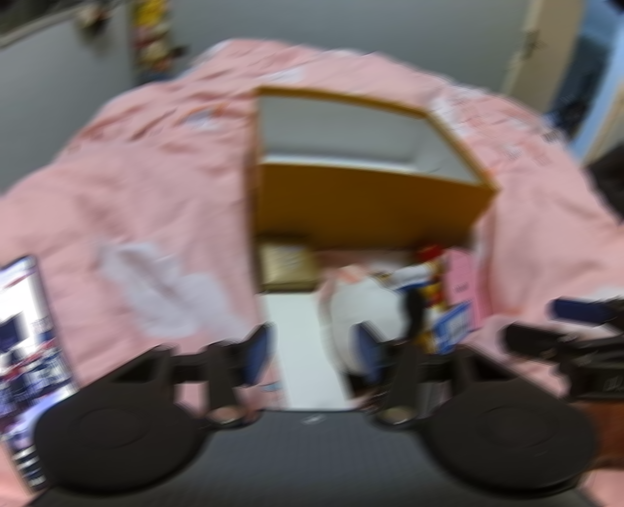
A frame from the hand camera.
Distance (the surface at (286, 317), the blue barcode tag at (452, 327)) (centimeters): 17.0
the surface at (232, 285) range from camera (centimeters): 25.6
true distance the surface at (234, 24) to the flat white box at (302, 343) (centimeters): 202.1
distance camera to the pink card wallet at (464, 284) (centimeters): 32.5
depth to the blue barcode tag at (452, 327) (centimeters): 27.1
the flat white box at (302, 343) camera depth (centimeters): 26.9
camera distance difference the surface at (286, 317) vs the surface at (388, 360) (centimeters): 18.5
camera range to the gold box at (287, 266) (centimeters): 30.0
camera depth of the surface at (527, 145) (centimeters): 60.5
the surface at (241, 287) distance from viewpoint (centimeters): 25.9
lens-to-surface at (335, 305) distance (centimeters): 27.2
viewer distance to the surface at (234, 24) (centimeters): 137.2
